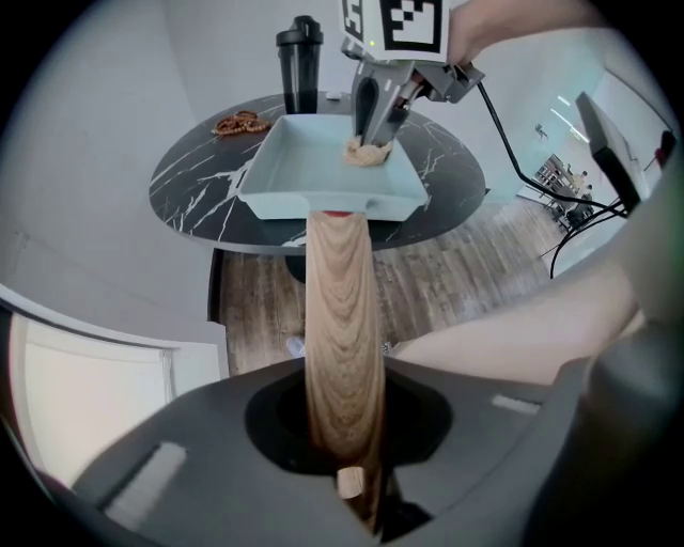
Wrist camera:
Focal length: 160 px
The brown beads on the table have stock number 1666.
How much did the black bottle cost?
I can't tell the bottle's price from the photo.

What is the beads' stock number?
The beads' stock number is 1666.

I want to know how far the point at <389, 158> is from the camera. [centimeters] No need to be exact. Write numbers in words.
seventeen centimetres

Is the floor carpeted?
No, the floor looks like wooden planks.

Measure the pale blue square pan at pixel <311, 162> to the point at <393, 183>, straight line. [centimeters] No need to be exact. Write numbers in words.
eleven centimetres

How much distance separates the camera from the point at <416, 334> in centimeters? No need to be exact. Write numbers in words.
eighty centimetres

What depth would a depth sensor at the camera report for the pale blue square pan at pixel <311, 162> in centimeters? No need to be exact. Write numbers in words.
eighteen centimetres

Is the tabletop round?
Yes, the tabletop has a rounded shape.

